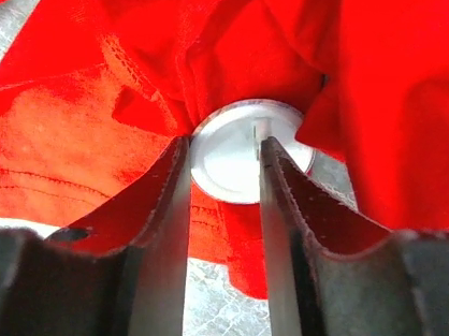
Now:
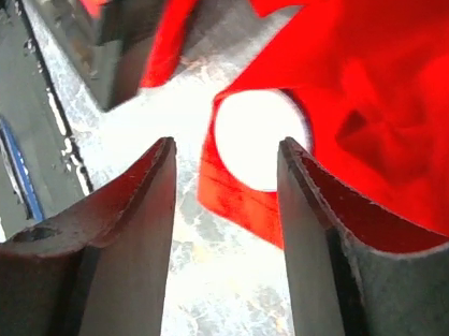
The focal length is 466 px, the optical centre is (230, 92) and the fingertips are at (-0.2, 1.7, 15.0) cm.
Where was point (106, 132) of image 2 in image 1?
out of view
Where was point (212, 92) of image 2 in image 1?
out of view
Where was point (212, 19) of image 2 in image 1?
out of view
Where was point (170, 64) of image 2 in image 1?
out of view
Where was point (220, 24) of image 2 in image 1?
out of view
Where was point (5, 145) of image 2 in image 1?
out of view
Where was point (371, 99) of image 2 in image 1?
[139, 72]
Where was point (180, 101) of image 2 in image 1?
out of view
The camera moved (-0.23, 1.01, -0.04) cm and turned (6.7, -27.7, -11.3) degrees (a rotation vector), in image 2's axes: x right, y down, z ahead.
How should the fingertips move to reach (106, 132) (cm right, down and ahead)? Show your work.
Match in image 1: out of view, so can't triangulate
Estimated depth ≈ 25.1 cm
Right of the camera = (x - centre x) * depth / focal length = (106 - 230) * 25.1 / 466 = -6.7 cm
Down from the camera = (y - centre y) * depth / focal length = (132 - 92) * 25.1 / 466 = 2.2 cm
From the fingertips = (right, down, depth) - fingertips = (-6.7, 2.2, 25.1) - (-0.2, 1.7, 15.0) = (-6.5, 0.5, 10.1) cm
If I closed now, would that point be between the fingertips? no
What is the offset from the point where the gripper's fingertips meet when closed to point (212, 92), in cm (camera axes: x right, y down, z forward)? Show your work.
Match in image 1: out of view, so can't triangulate
Estimated depth ≈ 20.1 cm
Right of the camera = (x - centre x) * depth / focal length = (212 - 230) * 20.1 / 466 = -0.8 cm
Down from the camera = (y - centre y) * depth / focal length = (92 - 92) * 20.1 / 466 = 0.0 cm
From the fingertips = (right, down, depth) - fingertips = (-0.8, 0.0, 20.1) - (-0.2, 1.7, 15.0) = (-0.6, -1.7, 5.1) cm
If I closed now, would that point be between the fingertips? no
